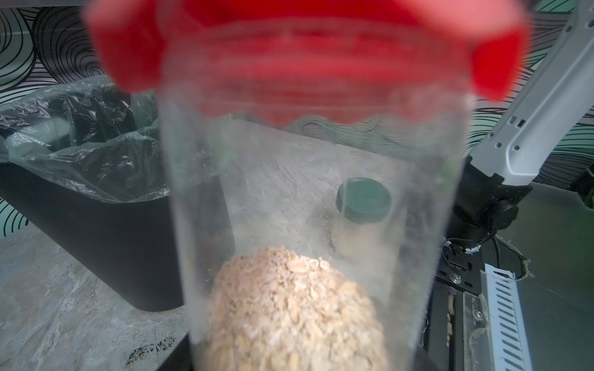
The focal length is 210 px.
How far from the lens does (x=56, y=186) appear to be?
0.517 feet

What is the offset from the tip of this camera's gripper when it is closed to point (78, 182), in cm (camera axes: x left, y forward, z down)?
(16.2, 6.1, -5.6)

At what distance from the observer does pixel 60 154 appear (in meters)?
0.147

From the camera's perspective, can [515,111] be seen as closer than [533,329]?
Yes

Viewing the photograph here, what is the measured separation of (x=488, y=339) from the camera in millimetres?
275

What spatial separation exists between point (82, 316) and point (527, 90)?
2.137 feet

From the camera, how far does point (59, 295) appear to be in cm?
33.5

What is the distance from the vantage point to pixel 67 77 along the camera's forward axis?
0.459 meters

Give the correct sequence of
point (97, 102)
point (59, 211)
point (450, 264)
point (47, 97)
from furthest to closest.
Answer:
point (450, 264) > point (97, 102) > point (47, 97) > point (59, 211)

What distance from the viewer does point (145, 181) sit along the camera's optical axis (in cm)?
18.1

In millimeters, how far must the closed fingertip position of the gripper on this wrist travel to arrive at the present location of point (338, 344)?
46

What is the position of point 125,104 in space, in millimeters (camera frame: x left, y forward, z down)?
(239, 296, -113)

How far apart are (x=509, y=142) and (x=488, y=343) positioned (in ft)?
0.797

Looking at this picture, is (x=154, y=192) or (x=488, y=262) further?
(x=488, y=262)

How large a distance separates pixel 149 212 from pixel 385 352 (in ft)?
0.709

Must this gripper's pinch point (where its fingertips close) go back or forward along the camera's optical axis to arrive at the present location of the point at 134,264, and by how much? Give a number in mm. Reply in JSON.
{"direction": "forward", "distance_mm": 145}

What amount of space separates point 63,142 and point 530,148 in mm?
568

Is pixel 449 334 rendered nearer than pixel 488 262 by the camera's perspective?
Yes

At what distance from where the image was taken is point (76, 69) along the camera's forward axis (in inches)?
18.41

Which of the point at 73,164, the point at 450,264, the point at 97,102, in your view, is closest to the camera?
the point at 73,164

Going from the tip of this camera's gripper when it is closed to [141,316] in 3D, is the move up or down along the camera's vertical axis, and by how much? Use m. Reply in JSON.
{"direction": "down", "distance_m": 0.127}

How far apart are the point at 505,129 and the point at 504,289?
0.767ft

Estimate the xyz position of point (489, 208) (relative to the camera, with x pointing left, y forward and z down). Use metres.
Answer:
(-0.280, 0.295, 0.026)

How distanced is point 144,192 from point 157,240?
0.234ft

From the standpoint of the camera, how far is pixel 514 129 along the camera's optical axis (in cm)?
24.9

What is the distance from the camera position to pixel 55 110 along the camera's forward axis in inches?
9.85

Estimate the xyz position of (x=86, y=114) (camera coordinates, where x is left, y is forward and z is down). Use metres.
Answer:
(0.271, 0.273, -0.092)
